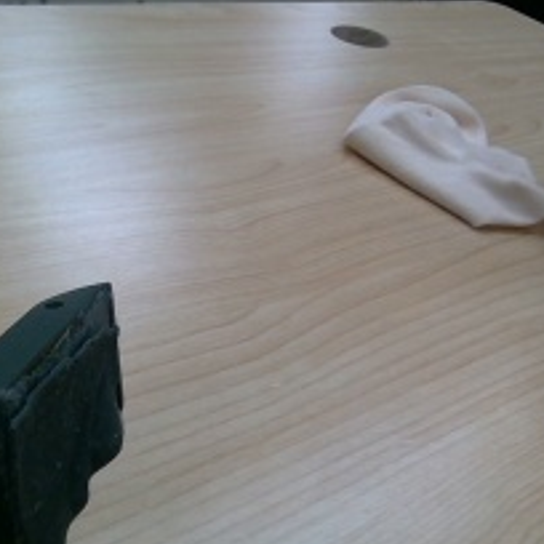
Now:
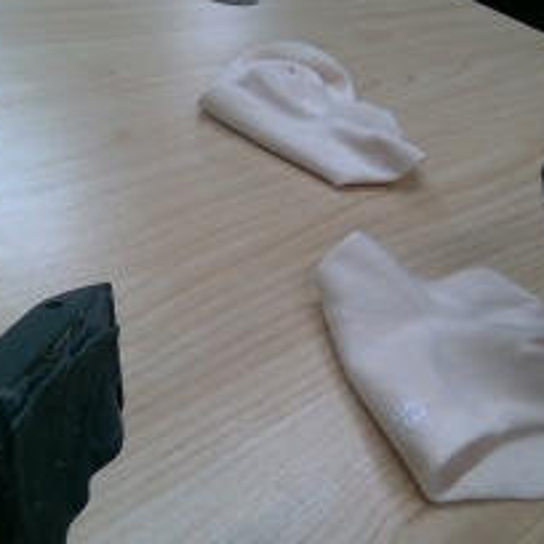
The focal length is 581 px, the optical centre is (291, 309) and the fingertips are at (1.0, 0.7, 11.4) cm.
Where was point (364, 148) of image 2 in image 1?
[502, 192]
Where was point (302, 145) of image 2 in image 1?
[443, 185]
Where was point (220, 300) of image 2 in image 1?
[373, 324]
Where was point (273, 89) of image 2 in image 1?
[416, 131]
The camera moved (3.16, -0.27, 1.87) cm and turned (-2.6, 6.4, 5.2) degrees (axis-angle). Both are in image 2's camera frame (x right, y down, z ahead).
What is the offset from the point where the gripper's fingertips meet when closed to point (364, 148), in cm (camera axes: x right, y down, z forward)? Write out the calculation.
Match in image 1: (502, 192)
Lens distortion: small
Without the rotation = (502, 192) rotated by (2.6, -6.4, -5.2) degrees = (421, 153)
Parallax in x = 421 - 364 = 57 px
Pixels from centre = 421 - 291 = 130 px
Depth = (focal length · move right - pixels from centre · move ahead) / parallax = (581 · 3.16 - 130 · 1.87) / 57 = (1835.96 - 243.1) / 57 = 1592.86 / 57 = 27.9 cm
Right of the camera = (x - centre x) · depth / focal length = (364 - 291) · 27.9 / 581 = 3.5 cm
Down from the camera = (y - centre y) · depth / focal length = (148 - 309) · 27.9 / 581 = -7.7 cm
Offset = (right, down, depth) - fingertips = (3.5, -7.7, 27.9) - (1.0, 0.7, 11.4) = (2.5, -8.4, 16.5) cm
Between the fingers? no
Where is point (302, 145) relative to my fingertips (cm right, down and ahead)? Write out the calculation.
Match in image 1: (443, 185)
Lens distortion: small
Without the rotation = (443, 185) rotated by (2.6, -6.4, -5.2) degrees = (364, 150)
Parallax in x = 364 - 302 = 62 px
Pixels from centre = 364 - 291 = 73 px
Depth = (focal length · move right - pixels from centre · move ahead) / parallax = (581 · 3.16 - 73 · 1.87) / 62 = (1835.96 - 136.51) / 62 = 1699.45 / 62 = 27.4 cm
Right of the camera = (x - centre x) · depth / focal length = (302 - 291) · 27.4 / 581 = 0.5 cm
Down from the camera = (y - centre y) · depth / focal length = (145 - 309) · 27.4 / 581 = -7.7 cm
Offset = (right, down, depth) - fingertips = (0.5, -7.7, 27.4) - (1.0, 0.7, 11.4) = (-0.5, -8.4, 16.0) cm
Between the fingers? no
